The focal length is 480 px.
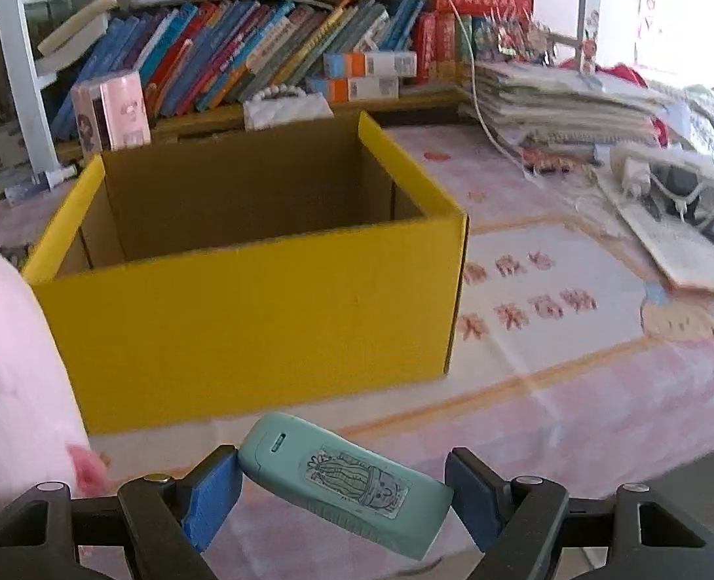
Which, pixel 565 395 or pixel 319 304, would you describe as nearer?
pixel 319 304

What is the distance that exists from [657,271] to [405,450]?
34.0 centimetres

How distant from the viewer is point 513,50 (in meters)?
0.78

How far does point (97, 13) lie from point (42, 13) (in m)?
0.23

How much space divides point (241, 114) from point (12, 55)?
380 mm

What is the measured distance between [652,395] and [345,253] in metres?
0.25

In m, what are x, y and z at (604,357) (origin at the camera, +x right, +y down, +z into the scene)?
(0.186, 0.047, 0.331)

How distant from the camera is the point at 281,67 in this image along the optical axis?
748mm

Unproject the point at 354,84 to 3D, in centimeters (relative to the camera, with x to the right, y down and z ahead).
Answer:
(-0.2, -33.4, 74.5)

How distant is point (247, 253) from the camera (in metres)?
0.23

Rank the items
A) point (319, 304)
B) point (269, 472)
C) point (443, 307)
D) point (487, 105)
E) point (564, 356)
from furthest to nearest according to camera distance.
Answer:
point (487, 105) > point (564, 356) > point (443, 307) > point (319, 304) > point (269, 472)

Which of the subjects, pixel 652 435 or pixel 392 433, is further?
pixel 652 435

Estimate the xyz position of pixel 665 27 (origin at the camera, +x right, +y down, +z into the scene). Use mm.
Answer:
(903, -800, 1078)

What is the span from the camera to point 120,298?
22.1cm

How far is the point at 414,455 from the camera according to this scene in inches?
10.54

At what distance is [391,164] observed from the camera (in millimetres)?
346

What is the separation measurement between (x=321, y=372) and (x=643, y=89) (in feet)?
2.30

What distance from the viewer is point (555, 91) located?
59.3 centimetres

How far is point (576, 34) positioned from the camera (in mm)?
818

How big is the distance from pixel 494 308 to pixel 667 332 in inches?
6.20

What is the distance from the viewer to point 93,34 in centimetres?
59.0

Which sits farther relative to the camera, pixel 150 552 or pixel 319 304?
pixel 319 304

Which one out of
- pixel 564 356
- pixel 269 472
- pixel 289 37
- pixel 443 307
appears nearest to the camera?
pixel 269 472
